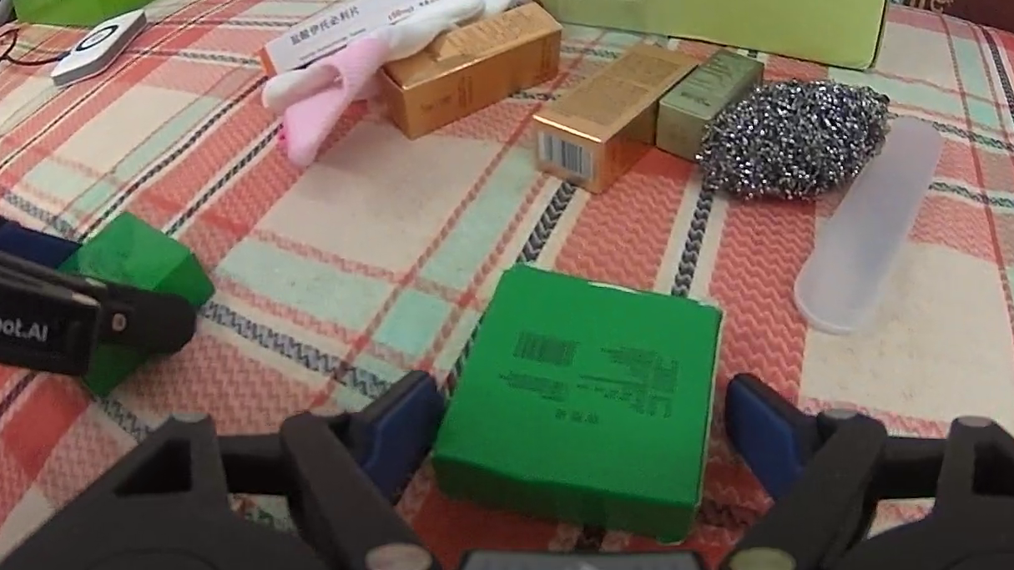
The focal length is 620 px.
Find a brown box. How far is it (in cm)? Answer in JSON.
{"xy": [473, 66], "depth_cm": 25.9}
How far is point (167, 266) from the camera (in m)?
0.175
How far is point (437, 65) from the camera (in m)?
0.252
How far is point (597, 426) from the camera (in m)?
0.135
